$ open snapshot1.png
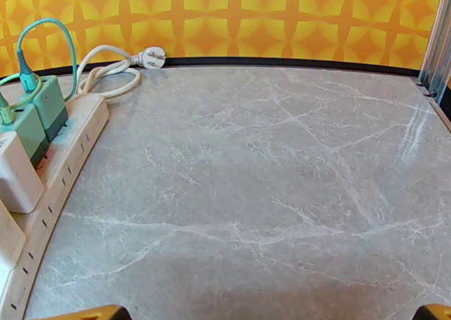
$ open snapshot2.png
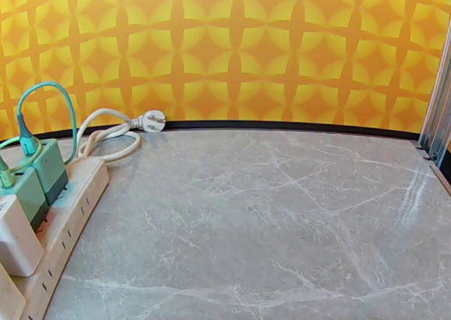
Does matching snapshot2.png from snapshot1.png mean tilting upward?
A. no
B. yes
B
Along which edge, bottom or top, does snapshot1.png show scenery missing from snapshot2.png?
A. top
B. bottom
B
